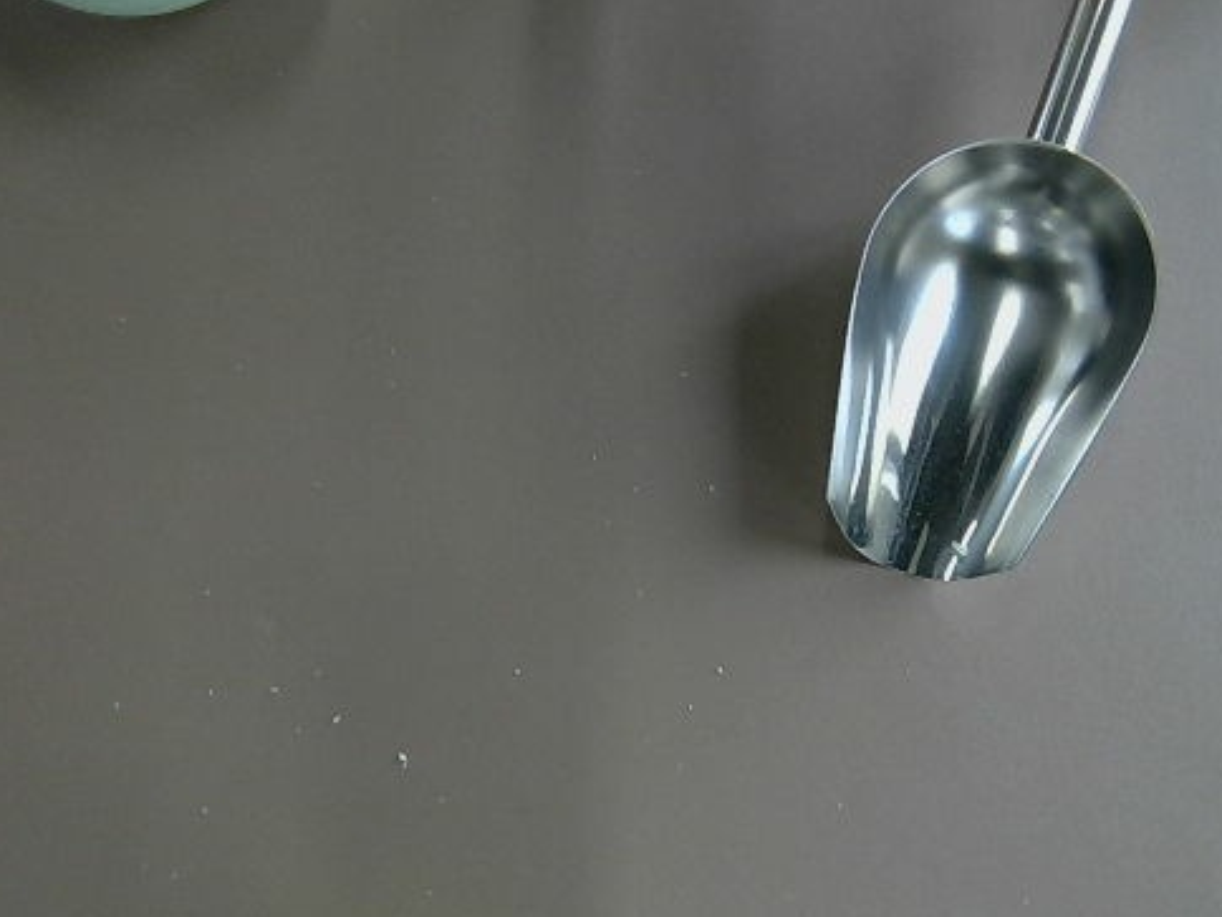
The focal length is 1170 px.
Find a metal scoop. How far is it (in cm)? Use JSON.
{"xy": [1003, 289], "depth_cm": 39.5}
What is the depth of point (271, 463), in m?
0.416
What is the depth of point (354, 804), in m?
0.400
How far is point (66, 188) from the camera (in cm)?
43.0
